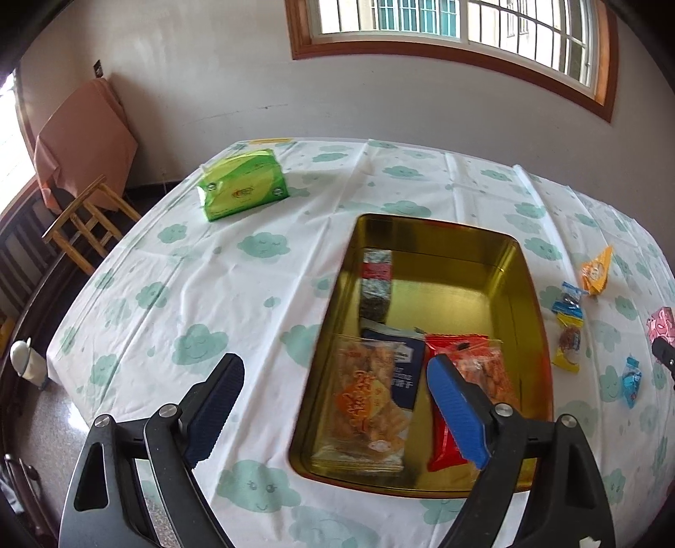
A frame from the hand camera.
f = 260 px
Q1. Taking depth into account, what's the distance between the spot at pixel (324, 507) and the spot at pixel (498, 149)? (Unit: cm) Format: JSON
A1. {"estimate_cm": 131.7}

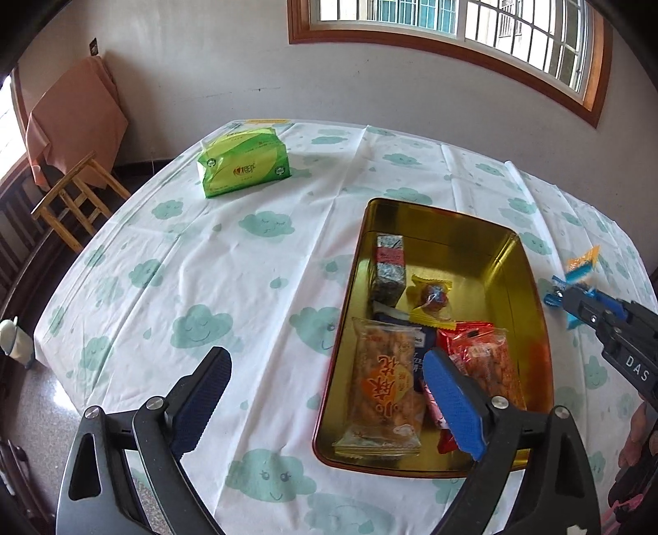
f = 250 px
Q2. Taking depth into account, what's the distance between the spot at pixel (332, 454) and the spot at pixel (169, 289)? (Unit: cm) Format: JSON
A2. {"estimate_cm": 23.1}

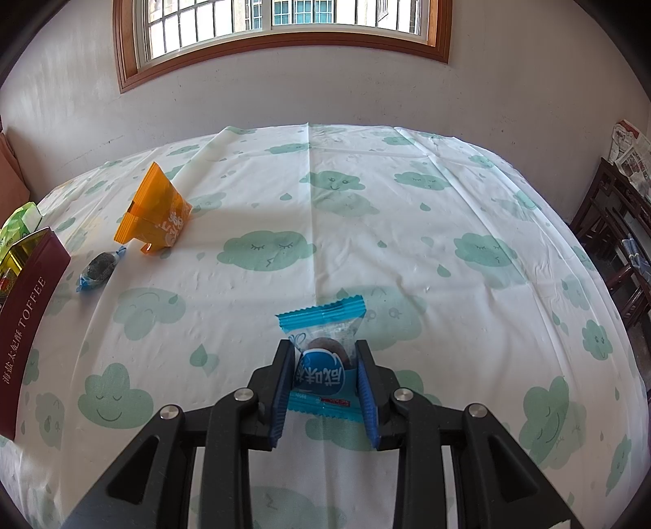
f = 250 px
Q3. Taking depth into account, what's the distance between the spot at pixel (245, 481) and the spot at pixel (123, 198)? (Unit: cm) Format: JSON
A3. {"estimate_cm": 37.6}

